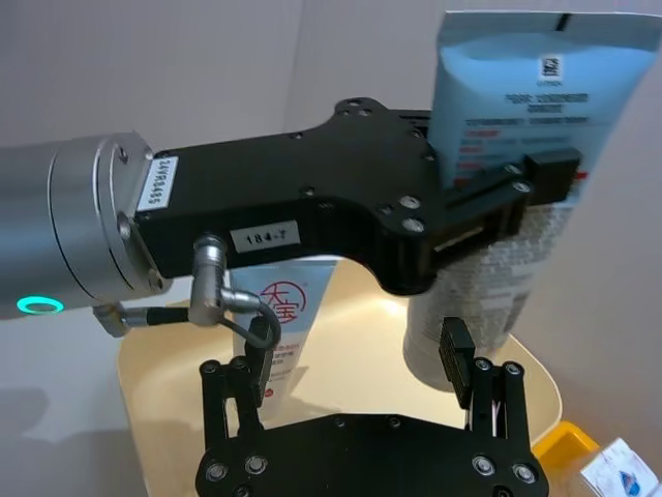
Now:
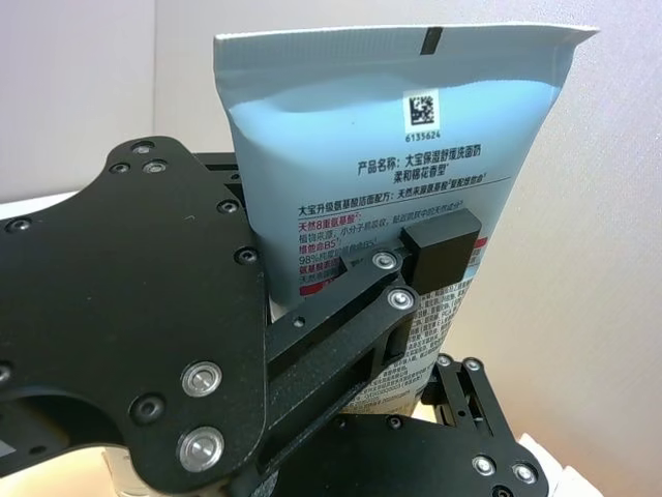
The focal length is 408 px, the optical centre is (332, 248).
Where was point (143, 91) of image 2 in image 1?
[283, 81]
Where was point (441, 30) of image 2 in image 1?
[570, 15]
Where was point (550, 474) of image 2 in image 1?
[644, 482]
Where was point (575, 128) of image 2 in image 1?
out of view
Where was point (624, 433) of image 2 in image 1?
out of view
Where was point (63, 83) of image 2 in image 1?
[223, 72]
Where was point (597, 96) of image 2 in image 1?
out of view
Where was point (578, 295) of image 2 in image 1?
out of view
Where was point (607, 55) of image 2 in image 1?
out of view
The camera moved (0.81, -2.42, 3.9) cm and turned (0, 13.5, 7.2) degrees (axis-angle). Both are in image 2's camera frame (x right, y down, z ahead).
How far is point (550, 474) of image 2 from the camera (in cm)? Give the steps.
In image 1: (644, 482)
Lens distortion: small
Corrected for the turn = (644, 482) rotated by (0, -13.5, -7.2) degrees = (535, 420)
Disparity in y = 420 - 474 = -54 px
Pixels from centre = 420 - 248 = 172 px
Depth = (focal length * move down - pixels from centre * move ahead) / disparity = (408 * (-2.42) - 172 * 3.9) / (-54) = (-987.36 - 670.8) / (-54) = -1658.16 / (-54) = 30.7 cm
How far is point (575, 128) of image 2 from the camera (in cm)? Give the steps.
In image 1: out of view, so can't triangulate
Depth ~ 27.1 cm
